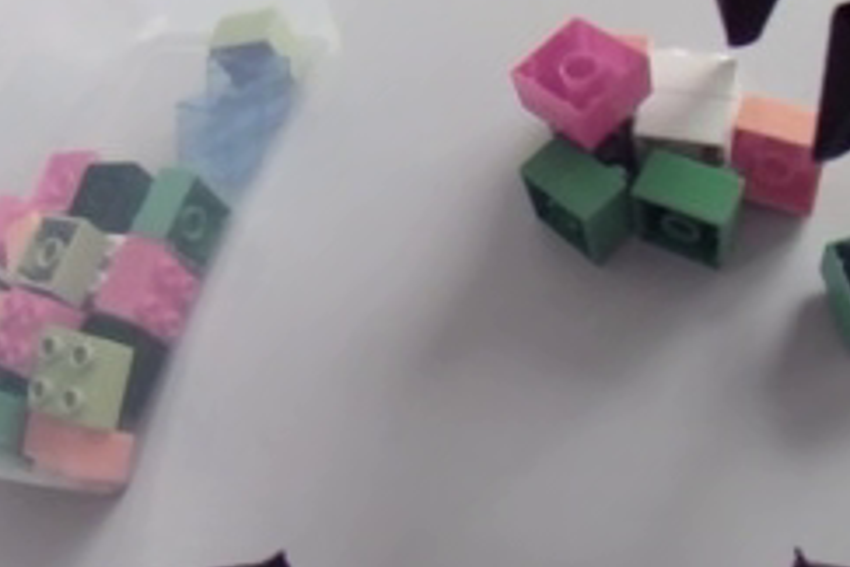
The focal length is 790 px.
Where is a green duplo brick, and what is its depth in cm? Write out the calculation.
Position in the image: (683, 190)
Endpoints: (634, 189), (736, 224)
Span in pixels = √((736 - 634)² + (224 - 189)²) = 108 px
Physical span ≈ 3.4 cm
Distance = focal length · physical span / span in pixels = 790 · 3.4 / 108 = 24.9 cm
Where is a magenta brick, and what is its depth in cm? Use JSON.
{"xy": [582, 82], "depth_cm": 23.4}
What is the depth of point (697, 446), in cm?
24.3
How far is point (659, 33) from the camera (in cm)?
30.1
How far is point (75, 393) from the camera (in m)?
0.239
